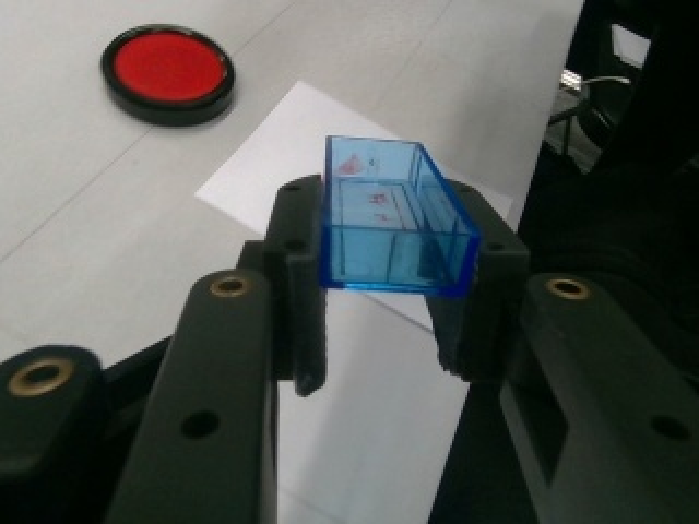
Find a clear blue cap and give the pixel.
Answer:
(392, 219)

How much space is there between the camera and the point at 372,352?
21.3 centimetres

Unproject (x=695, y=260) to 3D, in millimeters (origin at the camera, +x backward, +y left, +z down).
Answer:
(-301, -218, -1)

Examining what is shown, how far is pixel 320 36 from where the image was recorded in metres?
0.321

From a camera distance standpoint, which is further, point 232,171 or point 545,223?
point 545,223

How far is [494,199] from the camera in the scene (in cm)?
28.3

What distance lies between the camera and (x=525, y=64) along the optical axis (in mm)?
371

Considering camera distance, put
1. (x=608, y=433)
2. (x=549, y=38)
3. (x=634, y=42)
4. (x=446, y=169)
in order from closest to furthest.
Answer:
(x=608, y=433)
(x=446, y=169)
(x=549, y=38)
(x=634, y=42)

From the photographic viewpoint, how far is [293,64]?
0.980 feet

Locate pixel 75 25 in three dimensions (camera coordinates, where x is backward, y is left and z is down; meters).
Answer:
(-0.268, 0.158, -0.137)

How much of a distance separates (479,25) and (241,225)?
0.281 meters

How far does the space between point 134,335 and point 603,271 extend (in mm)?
240

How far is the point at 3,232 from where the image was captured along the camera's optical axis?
0.196 m

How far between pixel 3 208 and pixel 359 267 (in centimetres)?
19.4

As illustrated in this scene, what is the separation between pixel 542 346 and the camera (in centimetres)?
7.2

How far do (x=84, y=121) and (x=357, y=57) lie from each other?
0.175 metres

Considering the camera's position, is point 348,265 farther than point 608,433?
Yes

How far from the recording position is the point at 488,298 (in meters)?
0.087
